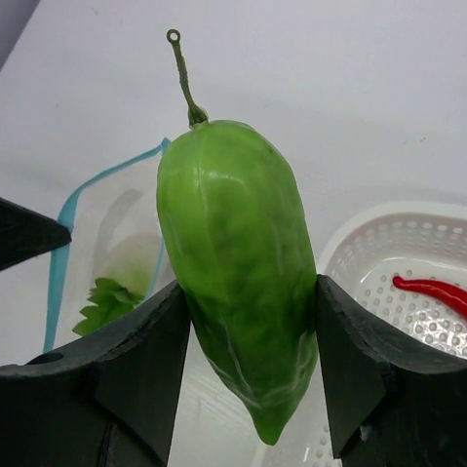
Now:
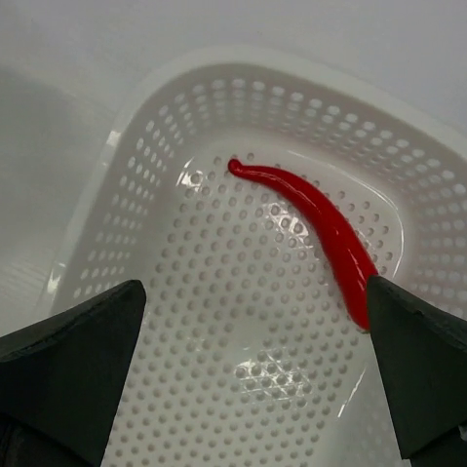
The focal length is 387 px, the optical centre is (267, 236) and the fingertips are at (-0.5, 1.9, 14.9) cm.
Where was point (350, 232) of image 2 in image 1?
out of view
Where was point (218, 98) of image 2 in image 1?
[383, 235]
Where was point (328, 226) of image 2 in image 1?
out of view
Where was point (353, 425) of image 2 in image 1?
out of view
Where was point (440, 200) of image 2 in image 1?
out of view
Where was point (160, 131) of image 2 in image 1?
[344, 263]
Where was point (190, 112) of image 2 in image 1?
[363, 247]
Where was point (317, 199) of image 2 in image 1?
out of view
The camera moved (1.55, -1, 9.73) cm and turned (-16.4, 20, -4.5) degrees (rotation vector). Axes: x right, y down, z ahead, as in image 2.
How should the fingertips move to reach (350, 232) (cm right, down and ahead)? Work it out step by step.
Same point in image 1: out of view, so can't triangulate
Depth ≈ 27.5 cm
Right of the camera = (x - centre x) · depth / focal length = (350 - 267) · 27.5 / 387 = 5.9 cm
Down from the camera = (y - centre y) · depth / focal length = (232 - 236) · 27.5 / 387 = -0.3 cm
From the fingertips = (right, down, depth) - fingertips = (5.9, -0.3, 27.5) - (-0.5, 1.9, 14.9) = (6.4, -2.2, 12.6) cm
Between the fingers? no
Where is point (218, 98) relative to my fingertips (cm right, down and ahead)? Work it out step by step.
Same point in image 1: (383, 235)
Lens distortion: small
With the camera's turn undone = (383, 235) rotated by (16.4, -20, 4.5) degrees = (250, 126)
Disparity in x = 250 - 218 = 32 px
Pixels from centre = 250 - 267 = -17 px
Depth = (focal length · move right - pixels from centre · move ahead) / disparity = (387 · 1.55 - (-17) · 9.73) / 32 = (599.85 - (-165.41)) / 32 = 765.26 / 32 = 23.9 cm
Right of the camera = (x - centre x) · depth / focal length = (218 - 267) · 23.9 / 387 = -3.0 cm
Down from the camera = (y - centre y) · depth / focal length = (98 - 236) · 23.9 / 387 = -8.5 cm
From the fingertips = (right, down, depth) - fingertips = (-3.0, -8.5, 23.9) - (-0.5, 1.9, 14.9) = (-2.5, -10.4, 9.0) cm
Between the fingers? no
